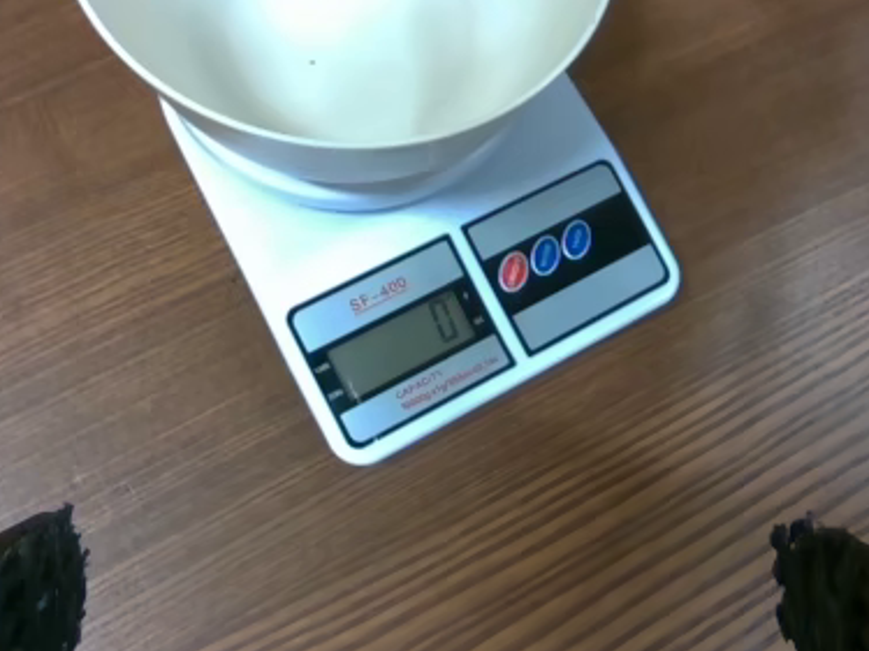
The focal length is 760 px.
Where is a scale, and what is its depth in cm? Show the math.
Location: (439, 281)
Edges: (253, 292), (593, 122)
Span in pixels = √((593 - 253)² + (292 - 122)²) = 380 px
True span ≈ 14.8 cm
Depth = focal length × true span / span in pixels = 760 × 14.8 / 380 = 29.6 cm
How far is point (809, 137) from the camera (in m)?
0.341
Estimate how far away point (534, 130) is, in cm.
29.8
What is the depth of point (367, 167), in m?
0.221
